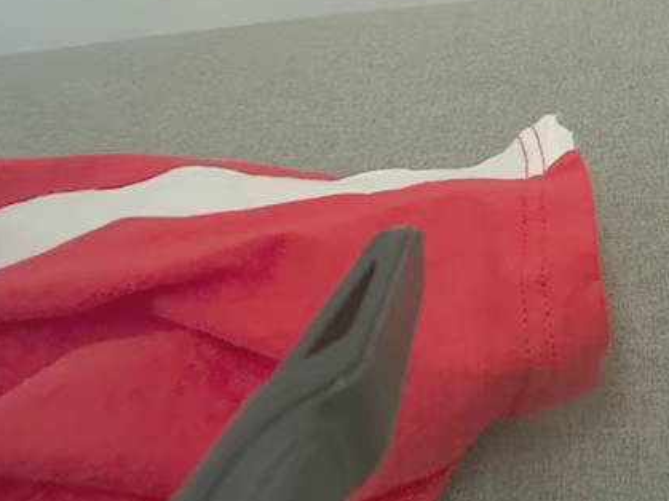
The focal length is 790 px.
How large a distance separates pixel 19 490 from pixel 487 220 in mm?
111

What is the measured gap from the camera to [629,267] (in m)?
0.229

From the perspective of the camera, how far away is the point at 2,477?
18.5 cm

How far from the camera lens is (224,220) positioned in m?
0.231

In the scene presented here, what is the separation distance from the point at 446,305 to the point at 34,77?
1.308 ft

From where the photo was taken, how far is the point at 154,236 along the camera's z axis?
236 millimetres

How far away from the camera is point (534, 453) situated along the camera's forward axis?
198mm

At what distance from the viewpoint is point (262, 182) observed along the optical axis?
26.2cm

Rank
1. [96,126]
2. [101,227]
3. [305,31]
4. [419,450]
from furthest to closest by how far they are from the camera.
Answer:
[305,31], [96,126], [101,227], [419,450]

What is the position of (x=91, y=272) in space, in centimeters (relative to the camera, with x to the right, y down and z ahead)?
(-5.8, 0.5, 22.8)

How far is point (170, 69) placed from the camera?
0.466 m

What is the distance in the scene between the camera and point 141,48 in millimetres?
520

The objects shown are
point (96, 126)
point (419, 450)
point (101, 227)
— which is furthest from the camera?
point (96, 126)

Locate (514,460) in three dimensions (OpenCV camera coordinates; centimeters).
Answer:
(4.5, 5.4, 19.9)

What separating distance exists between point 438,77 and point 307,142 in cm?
7.1

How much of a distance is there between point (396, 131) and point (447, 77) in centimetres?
5.3

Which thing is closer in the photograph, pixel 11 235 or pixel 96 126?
pixel 11 235

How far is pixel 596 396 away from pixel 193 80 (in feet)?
0.999

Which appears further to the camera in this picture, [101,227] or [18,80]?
[18,80]

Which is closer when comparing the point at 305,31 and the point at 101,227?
the point at 101,227

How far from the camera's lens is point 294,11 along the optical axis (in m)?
0.704

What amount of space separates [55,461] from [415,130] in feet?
0.637

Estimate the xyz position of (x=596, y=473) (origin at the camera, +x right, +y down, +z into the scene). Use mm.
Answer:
(63, 56, 188)
